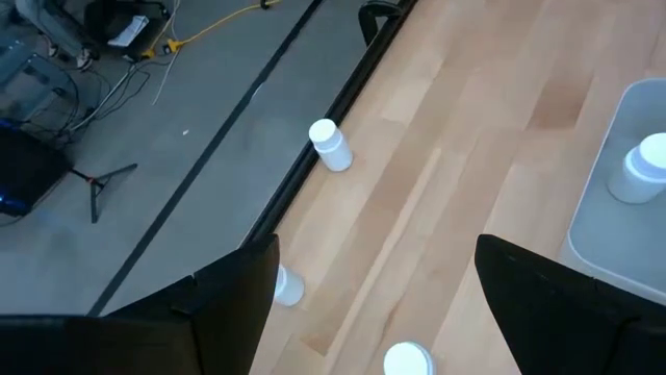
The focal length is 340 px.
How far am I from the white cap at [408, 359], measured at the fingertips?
approximately 21.2 cm
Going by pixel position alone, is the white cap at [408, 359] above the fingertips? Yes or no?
no
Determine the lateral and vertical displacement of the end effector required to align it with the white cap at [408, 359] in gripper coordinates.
right by 4.9 cm, down by 17.1 cm
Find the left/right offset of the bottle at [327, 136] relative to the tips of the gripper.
left by 2.2 cm
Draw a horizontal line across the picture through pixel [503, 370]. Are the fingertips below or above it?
above
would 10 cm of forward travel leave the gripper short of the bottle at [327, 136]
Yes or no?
yes
